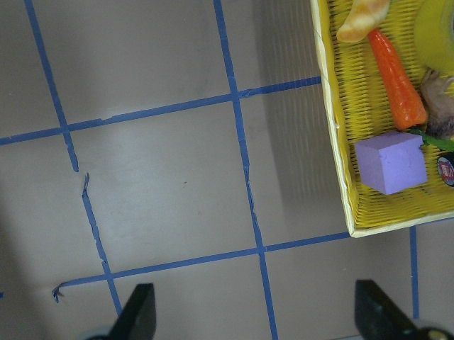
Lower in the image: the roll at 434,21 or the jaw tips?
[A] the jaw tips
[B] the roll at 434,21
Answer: A
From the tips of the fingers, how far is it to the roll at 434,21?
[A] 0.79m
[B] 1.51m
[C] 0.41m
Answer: C
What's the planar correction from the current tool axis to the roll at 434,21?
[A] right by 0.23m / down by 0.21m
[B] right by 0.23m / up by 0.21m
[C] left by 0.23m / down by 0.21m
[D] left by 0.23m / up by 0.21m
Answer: B
